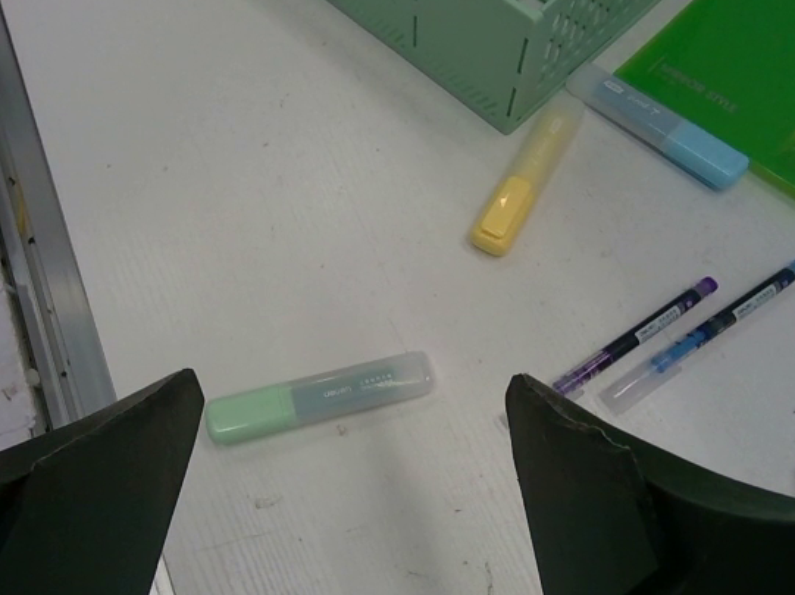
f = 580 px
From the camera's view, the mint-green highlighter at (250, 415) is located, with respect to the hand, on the left.
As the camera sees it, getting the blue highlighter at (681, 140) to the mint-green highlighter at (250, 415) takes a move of 24.5 cm to the left, 15.6 cm down and 4.0 cm back.
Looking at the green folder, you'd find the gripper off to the left in this shot.
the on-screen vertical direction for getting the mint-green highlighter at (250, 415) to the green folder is up
